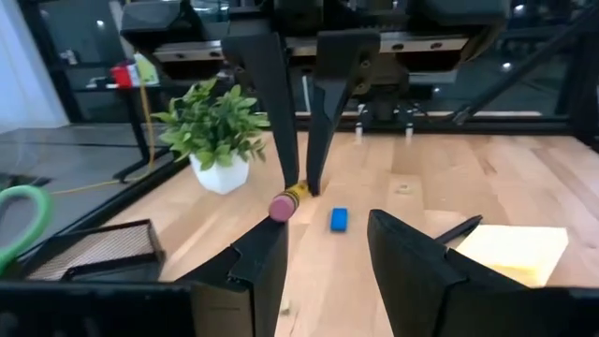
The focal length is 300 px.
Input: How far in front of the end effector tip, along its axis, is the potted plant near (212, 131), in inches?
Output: 13.3 inches ahead.
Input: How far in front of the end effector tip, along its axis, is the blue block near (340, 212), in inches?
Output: 10.1 inches ahead.
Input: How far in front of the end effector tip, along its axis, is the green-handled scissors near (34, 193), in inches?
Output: 3.9 inches ahead.
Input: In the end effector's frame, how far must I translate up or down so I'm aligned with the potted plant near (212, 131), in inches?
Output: Move 1.6 inches down.
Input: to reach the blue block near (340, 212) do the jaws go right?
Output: Yes.
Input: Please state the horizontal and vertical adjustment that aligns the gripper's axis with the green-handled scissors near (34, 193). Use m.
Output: You'd move 0.202 meters left and 0.032 meters down.
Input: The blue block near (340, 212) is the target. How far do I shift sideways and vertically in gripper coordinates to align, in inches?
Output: It's 1.5 inches right and 5.1 inches down.
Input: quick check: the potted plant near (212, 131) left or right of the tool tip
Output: My answer: left.
